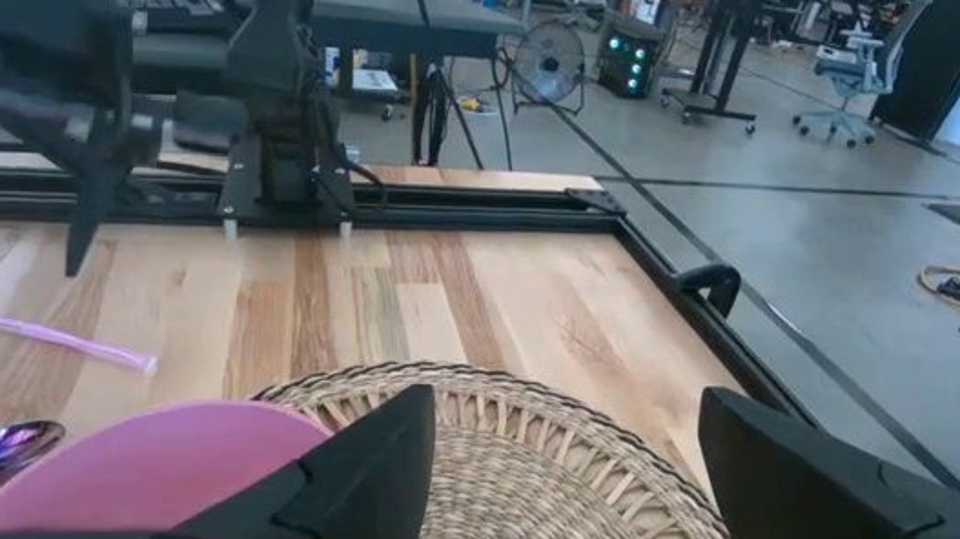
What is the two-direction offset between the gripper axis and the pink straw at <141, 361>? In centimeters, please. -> The gripper should go 26.9 cm left and 12.2 cm down.
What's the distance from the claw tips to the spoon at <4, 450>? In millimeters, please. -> Around 363 mm, I'd say.
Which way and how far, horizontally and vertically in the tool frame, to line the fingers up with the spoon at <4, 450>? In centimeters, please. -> The in-plane displacement from the gripper axis to the spoon at <4, 450> amounts to 29.0 cm left and 13.1 cm down.
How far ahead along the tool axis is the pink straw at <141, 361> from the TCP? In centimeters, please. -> About 27.0 cm along the axis.
